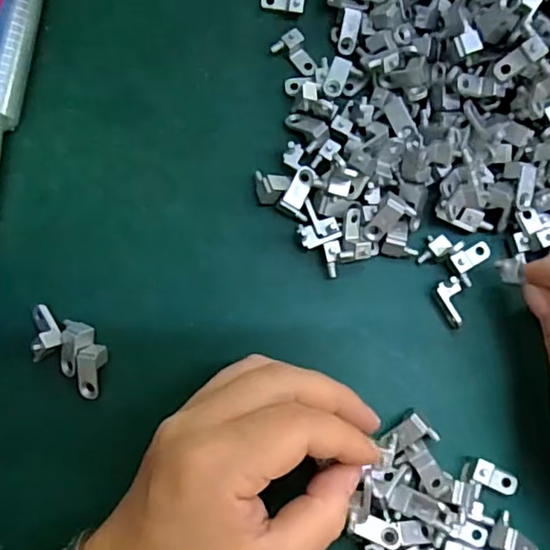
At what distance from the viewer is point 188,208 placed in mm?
285

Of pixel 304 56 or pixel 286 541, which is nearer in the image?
pixel 286 541

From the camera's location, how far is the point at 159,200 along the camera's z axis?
0.936 feet

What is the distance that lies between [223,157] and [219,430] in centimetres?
14.3

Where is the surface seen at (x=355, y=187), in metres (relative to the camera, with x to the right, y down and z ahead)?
(0.039, -0.042, 0.279)

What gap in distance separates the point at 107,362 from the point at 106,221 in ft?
0.226

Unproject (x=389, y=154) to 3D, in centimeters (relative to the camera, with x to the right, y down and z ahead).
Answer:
(5.6, -5.9, 28.2)

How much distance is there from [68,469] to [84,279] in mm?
87

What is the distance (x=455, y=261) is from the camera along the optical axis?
0.912 feet

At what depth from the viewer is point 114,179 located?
0.286m

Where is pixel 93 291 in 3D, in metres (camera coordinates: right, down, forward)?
(-0.088, 0.008, 0.276)

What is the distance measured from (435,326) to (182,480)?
0.484 feet

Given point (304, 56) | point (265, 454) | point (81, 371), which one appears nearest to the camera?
point (265, 454)

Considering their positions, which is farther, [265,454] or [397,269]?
[397,269]

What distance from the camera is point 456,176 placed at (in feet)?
0.923

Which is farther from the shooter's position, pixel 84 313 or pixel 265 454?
pixel 84 313

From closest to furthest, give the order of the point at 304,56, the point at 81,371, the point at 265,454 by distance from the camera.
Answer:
the point at 265,454 → the point at 81,371 → the point at 304,56

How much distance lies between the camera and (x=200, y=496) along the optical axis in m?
0.190

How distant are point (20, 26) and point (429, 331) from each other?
25.3 cm

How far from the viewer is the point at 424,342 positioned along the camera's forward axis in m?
0.281

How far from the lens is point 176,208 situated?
285 millimetres

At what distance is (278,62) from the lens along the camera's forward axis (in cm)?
30.2
